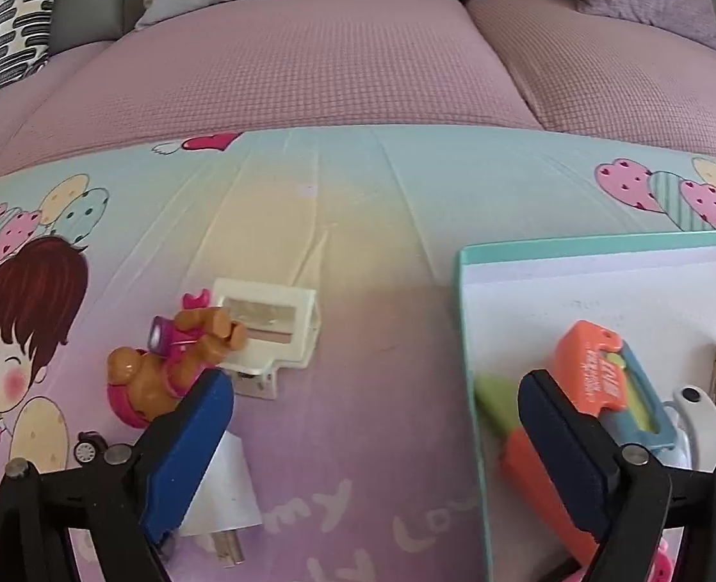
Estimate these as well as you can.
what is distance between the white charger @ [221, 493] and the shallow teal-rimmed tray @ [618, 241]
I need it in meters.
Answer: About 0.219 metres apart.
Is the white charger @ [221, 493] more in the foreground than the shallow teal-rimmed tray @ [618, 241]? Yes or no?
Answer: Yes
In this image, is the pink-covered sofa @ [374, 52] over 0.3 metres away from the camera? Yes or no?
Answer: Yes
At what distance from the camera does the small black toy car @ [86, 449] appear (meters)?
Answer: 0.137 metres.
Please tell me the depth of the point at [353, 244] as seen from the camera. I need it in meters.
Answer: The depth is 0.220 metres.
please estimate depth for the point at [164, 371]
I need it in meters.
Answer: It's roughly 0.153 metres from the lens.
